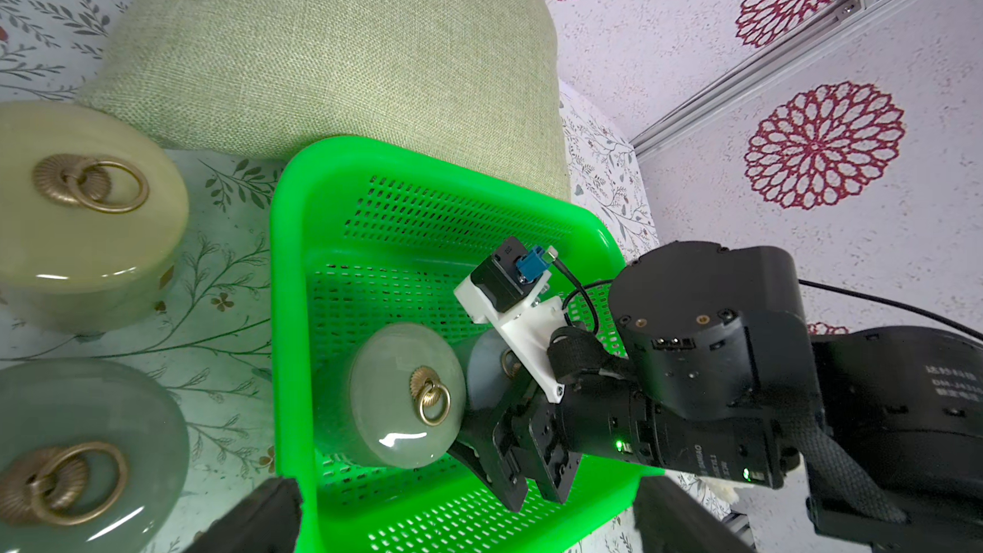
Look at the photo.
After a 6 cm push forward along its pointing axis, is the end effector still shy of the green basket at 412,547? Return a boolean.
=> True
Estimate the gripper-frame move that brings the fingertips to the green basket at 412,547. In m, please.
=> left 0.041, down 0.157 and forward 0.078
